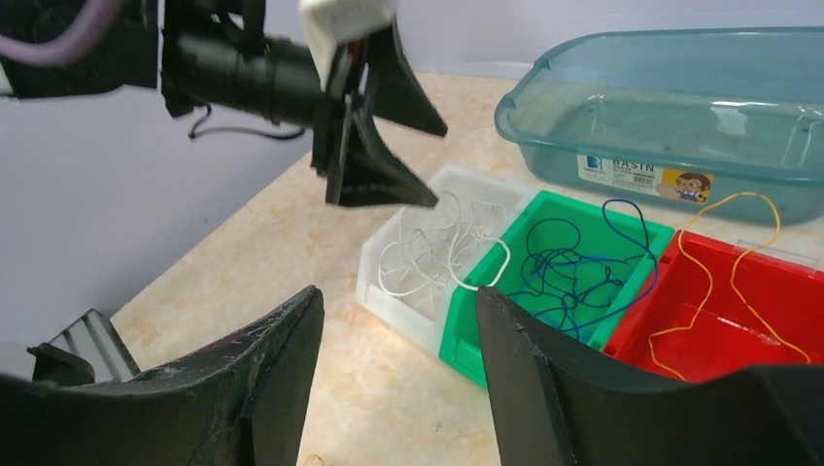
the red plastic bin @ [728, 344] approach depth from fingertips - 2.6 in
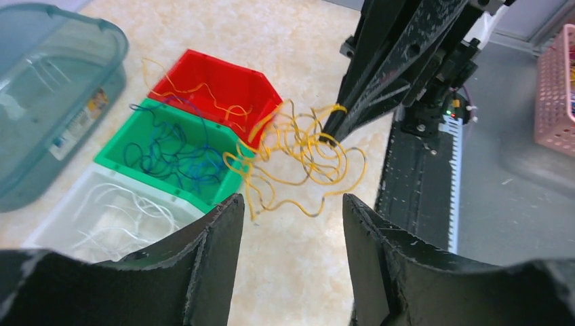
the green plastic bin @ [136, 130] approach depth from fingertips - 8.9 in
